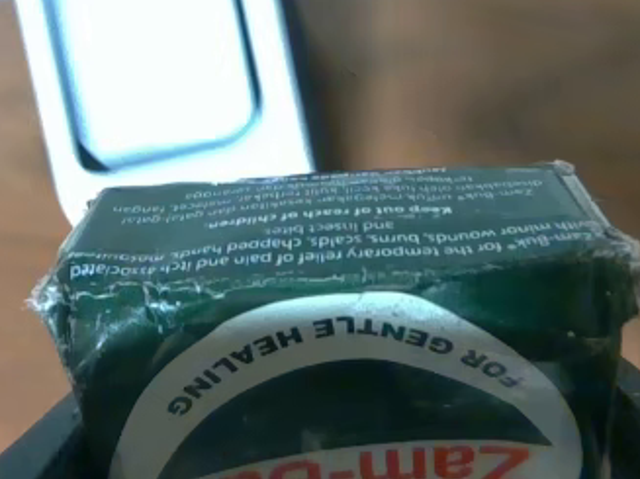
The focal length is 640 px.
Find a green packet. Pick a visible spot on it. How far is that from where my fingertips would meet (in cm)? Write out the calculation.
Where the fingertips would meet: at (333, 408), depth ≈ 9.5 cm
Green packet: at (333, 333), depth ≈ 6.3 cm
Forward = object depth - fingertip depth = 6.3 - 9.5 = -3.2 cm
Right of the fingertips ≈ 0.0 cm
Down from the fingertips ≈ -1.9 cm
Distance = √(forward² + right² + down²) = √((-3.2)² + 0.0² + (-1.9)²) = 3.7 cm
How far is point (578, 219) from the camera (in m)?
0.070
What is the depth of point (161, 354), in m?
0.063
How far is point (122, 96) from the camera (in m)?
0.212
